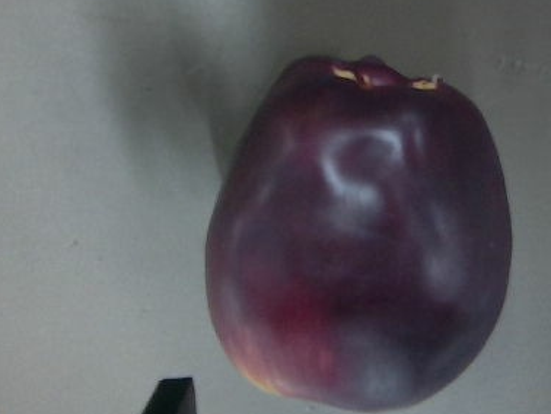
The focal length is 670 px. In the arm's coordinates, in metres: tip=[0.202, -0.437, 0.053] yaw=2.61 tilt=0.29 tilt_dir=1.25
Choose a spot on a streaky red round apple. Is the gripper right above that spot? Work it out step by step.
Streaky red round apple: at (359, 245)
Going straight down, the gripper lands at: (392, 361)
Offset right in the picture ≈ -0.007 m
Offset up in the picture ≈ 0.030 m
Picture right, in the arm's axes = (cos(yaw), sin(yaw)) = (cos(2.61), sin(2.61)) = (-0.862, 0.507)
Picture up, in the arm's axes = (-sin(yaw), cos(yaw)) = (-0.507, -0.862)
Move = offset right · picture right + offset up · picture up = -0.007 · (-0.862, 0.507) + 0.030 · (-0.507, -0.862) = (-0.009, -0.029) m
New position = tip + move = (0.202, -0.437) + (-0.009, -0.029) = (0.193, -0.466) m
Length of the move = √((-0.009)² + (-0.029)²) = 0.030 m
Lined up (within 0.02 m)? 0.030 ≥ 0.02, so no
